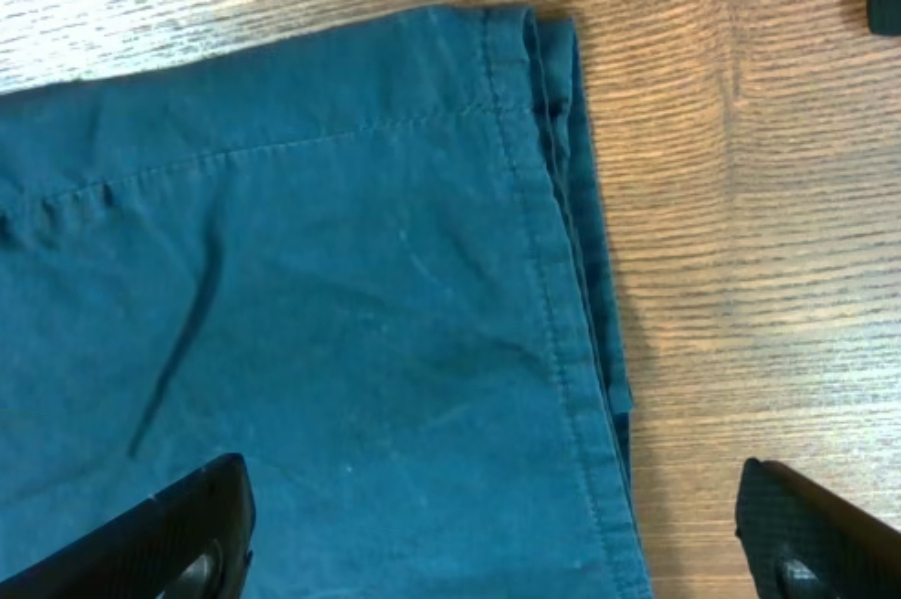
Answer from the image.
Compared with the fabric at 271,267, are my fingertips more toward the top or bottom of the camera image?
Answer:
The fingertips are closer to the bottom edge than the fabric at 271,267.
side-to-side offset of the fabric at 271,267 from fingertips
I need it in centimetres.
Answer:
From here, 7.4 cm left.
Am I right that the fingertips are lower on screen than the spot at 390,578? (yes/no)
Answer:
No.
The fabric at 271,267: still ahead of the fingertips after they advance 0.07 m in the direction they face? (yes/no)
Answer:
yes
